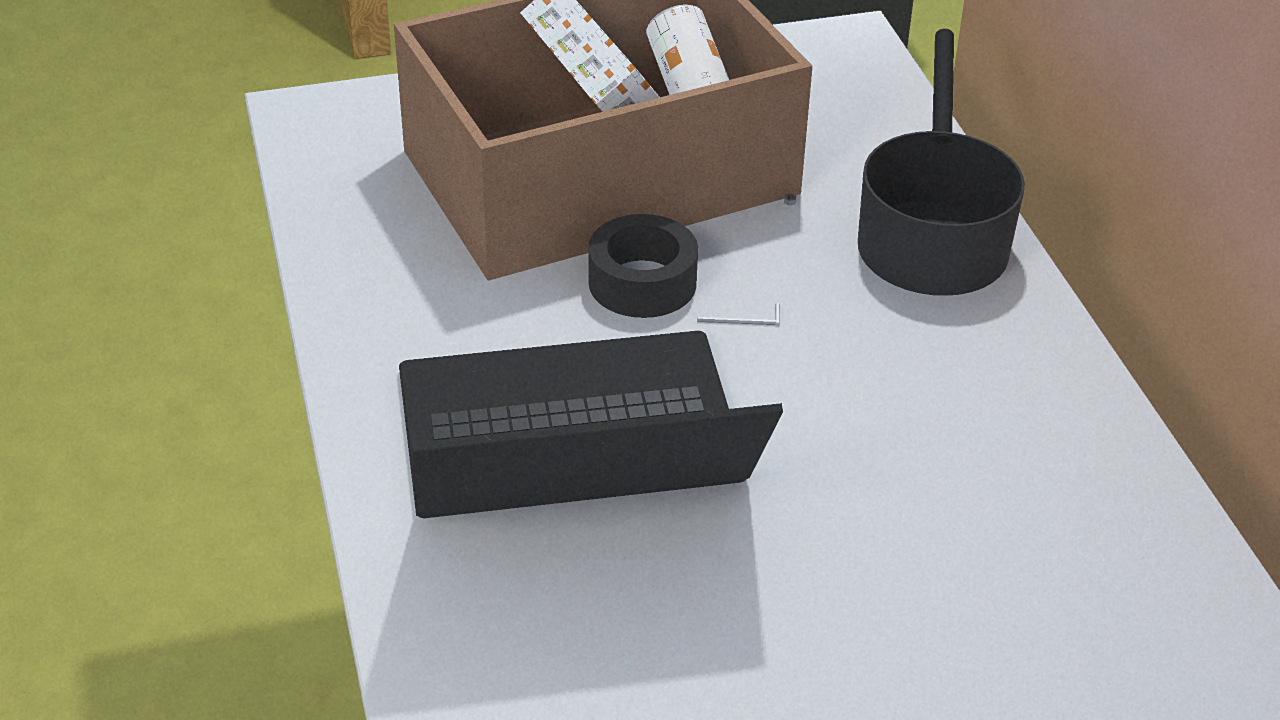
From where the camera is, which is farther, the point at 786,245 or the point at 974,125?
the point at 974,125

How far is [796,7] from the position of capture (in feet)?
11.32

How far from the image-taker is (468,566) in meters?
1.68

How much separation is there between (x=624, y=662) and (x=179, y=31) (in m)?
2.59

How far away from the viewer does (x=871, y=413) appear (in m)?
1.84

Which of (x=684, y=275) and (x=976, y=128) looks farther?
(x=976, y=128)

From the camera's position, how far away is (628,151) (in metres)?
1.96

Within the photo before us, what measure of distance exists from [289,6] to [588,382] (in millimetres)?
2304

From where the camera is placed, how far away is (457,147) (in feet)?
6.40

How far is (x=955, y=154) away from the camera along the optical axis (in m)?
2.05

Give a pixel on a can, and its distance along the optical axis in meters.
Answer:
[685,49], 2.019 meters

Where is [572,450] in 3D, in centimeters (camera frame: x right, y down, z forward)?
(-5.8, 7.7, 159.8)

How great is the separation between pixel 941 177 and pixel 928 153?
3.5cm

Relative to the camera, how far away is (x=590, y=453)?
5.295 ft

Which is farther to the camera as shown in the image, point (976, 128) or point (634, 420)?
point (976, 128)

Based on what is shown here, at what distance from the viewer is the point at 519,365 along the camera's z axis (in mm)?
1868

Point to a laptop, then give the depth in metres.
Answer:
(571, 400), 1.830 metres

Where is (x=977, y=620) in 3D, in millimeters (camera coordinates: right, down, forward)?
(297, 229, 1645)

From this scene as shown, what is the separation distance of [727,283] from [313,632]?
98.3 cm
